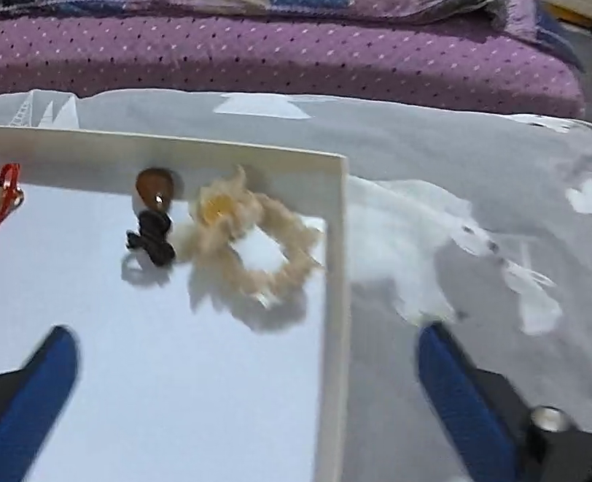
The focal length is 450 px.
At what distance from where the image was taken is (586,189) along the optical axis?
32.3cm

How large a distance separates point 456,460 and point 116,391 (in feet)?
0.615

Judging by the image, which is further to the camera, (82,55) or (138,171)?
(82,55)

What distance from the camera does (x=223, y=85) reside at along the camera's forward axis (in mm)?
868

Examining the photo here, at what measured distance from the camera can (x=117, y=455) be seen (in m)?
0.198

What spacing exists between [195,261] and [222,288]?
0.076 ft

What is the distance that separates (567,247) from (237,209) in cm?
24.0

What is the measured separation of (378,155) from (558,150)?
0.176 metres

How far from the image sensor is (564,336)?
25.5 cm

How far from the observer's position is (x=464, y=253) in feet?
0.910

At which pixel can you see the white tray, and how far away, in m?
(339, 304), 0.232 m

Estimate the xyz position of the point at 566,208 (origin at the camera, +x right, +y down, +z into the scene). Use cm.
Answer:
(21.5, -2.0, 30.9)

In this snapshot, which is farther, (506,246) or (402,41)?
(402,41)

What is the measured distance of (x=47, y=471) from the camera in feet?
0.611

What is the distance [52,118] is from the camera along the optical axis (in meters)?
0.300

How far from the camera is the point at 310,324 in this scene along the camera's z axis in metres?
0.248

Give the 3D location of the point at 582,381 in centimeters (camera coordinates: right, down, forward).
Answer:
(18.8, 9.4, 24.0)

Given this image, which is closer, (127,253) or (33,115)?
(127,253)
